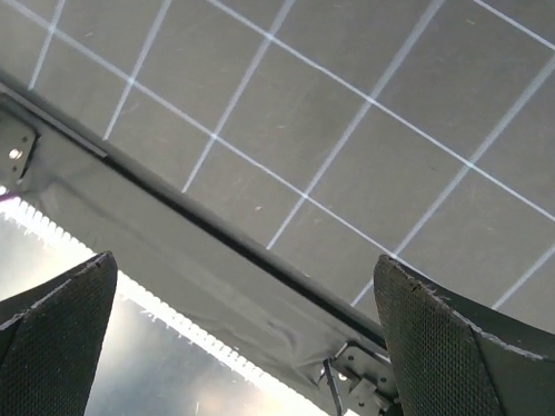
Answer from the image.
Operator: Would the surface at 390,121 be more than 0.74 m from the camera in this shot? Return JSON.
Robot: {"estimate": false}
